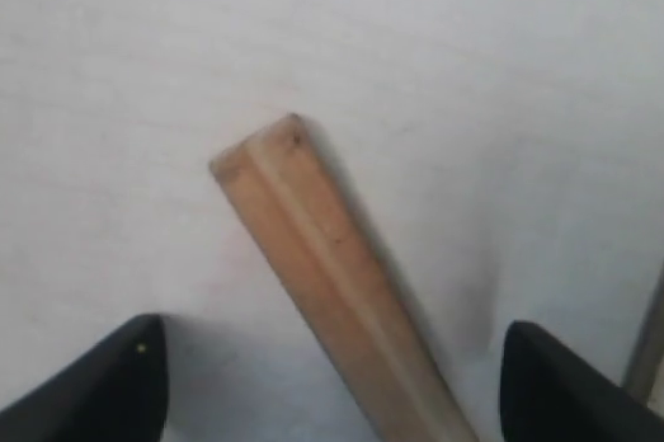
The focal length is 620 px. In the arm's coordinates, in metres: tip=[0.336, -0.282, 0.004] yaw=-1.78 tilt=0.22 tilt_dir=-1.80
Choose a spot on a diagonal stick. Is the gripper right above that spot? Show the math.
Diagonal stick: pixel (352, 315)
Where the gripper would land: (332, 346)
Offset right in the image ~ 0.004 m
Offset up in the image ~ 0.007 m
Image right, in the arm's axes = (cos(yaw), sin(yaw)) = (cos(-1.78), sin(-1.78)) = (-0.208, -0.978)
Image up, in the arm's axes = (-sin(yaw), cos(yaw)) = (0.978, -0.208)
Move = offset right * image right + offset up * image up = 0.004 * (-0.208, -0.978) + 0.007 * (0.978, -0.208) = (0.006, -0.005) m
New position = tip + move = (0.336, -0.282) + (0.006, -0.005) = (0.342, -0.287) m
Length of the move = sqrt(0.006**2 + (-0.005)**2) = 0.008 m
Lined up (within 0.02 m)? 0.008 < 0.02, so yes
